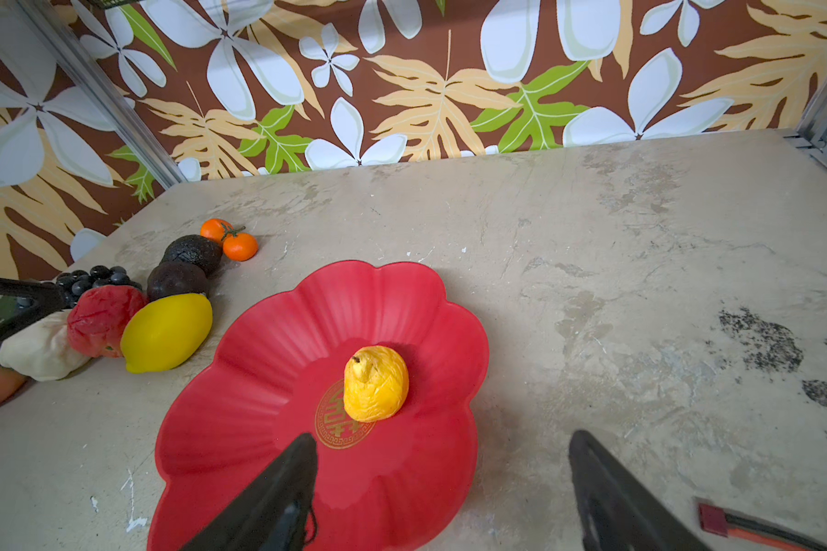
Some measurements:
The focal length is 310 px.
> Which side of the fingers is the fruit bowl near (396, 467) on, and how far over? Reply in plain English.
Compared with the fingertips, the fruit bowl sits off to the side by 3.1cm to the left.
> In the image seen by the wrist camera, must the arm shift upward or downward to aim at the fruit bowl? Reply in plain English.
Aiming the end effector at the fruit bowl requires, in the camera image, a move down.
> remaining gripper advance to the fruit bowl? Reply in plain English.
The approach-axis offset between the TCP and the fruit bowl is 8.5cm.
> How far is it from the fingertips to the small orange-yellow plastic lemon? Reply in plain English.
The small orange-yellow plastic lemon sits 14.9cm from the gripper's fingertips.
